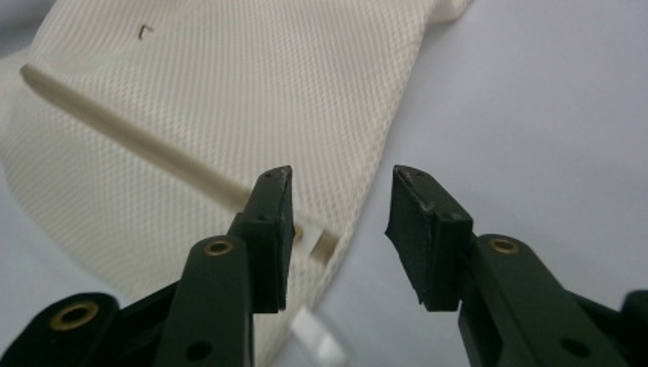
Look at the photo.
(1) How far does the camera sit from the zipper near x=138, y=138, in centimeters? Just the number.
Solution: 19.2
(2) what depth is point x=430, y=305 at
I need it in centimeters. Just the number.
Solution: 7.6
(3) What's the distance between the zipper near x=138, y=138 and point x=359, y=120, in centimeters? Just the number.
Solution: 13.0
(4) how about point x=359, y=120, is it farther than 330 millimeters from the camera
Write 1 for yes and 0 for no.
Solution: 0
